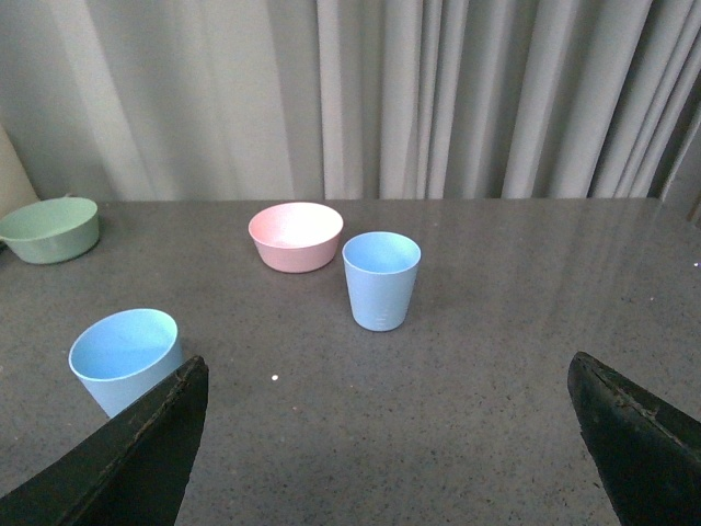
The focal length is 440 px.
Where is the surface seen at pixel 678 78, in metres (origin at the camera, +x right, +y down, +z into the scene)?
(0.462, -0.268, 0.610)

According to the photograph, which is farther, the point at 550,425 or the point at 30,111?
the point at 30,111

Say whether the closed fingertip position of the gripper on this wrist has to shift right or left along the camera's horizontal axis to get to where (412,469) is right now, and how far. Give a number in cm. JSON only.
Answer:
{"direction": "right", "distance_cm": 3.8}

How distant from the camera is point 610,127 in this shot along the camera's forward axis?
675mm

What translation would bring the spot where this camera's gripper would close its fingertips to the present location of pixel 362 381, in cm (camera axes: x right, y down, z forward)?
(0.2, 8.2, 30.0)

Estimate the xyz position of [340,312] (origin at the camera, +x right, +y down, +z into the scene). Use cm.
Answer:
(-1.2, 4.9, 48.5)

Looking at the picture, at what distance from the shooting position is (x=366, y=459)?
33.3 centimetres

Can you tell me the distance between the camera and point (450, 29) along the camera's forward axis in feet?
1.887

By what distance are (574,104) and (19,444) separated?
0.795 metres

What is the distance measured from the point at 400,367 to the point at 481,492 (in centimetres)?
13.2

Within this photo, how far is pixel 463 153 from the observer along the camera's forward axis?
0.714 m

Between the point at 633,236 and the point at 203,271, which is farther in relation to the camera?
the point at 633,236

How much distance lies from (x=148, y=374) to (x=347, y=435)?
0.160 m

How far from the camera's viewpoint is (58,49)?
620 millimetres

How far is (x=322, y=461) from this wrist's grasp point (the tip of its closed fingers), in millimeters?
266

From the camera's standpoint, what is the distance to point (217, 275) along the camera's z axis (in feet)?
1.801

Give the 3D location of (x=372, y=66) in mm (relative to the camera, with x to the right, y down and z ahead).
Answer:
(32, -295, 634)

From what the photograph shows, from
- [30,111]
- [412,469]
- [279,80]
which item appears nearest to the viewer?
[412,469]

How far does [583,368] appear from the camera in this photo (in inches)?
3.72

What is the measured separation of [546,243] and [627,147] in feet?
0.736

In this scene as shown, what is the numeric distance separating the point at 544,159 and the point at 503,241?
0.668 feet

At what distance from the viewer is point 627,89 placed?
63.3 cm

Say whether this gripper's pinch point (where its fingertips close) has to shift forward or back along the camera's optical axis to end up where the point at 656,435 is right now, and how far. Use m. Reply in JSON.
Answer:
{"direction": "back", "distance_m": 0.026}

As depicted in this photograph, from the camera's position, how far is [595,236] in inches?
25.03

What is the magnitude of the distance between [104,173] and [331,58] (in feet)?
1.417

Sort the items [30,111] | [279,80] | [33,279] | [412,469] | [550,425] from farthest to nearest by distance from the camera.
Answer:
[30,111], [279,80], [33,279], [550,425], [412,469]

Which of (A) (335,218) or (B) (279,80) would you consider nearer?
(A) (335,218)
